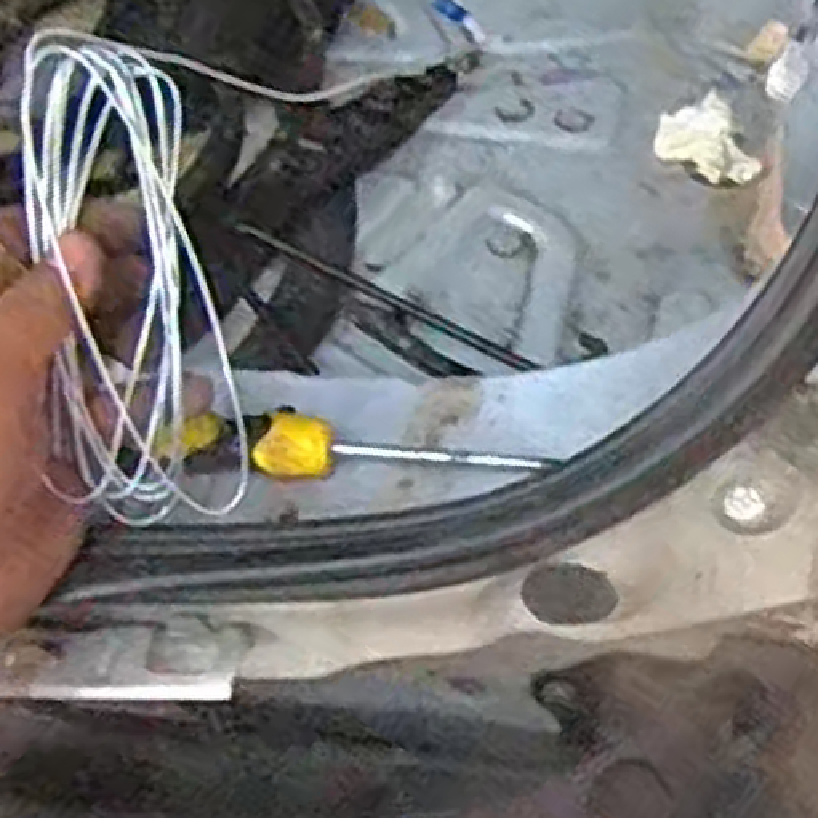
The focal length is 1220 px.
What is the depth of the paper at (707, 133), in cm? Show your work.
Edges: (702, 95), (749, 184)
Actual size ≈ 8.1 cm
Size in the image = √((749 - 702)² + (184 - 95)²) = 101 px
Depth = focal length × actual size / size in the image = 1220 × 8.1 / 101 = 97.8 cm
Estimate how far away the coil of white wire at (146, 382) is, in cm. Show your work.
Edges: (88, 34), (165, 520)
Actual size ≈ 16.9 cm
Size in the image = √((165 - 88)² + (520 - 34)²) = 492 px
Depth = focal length × actual size / size in the image = 1220 × 16.9 / 492 = 41.9 cm
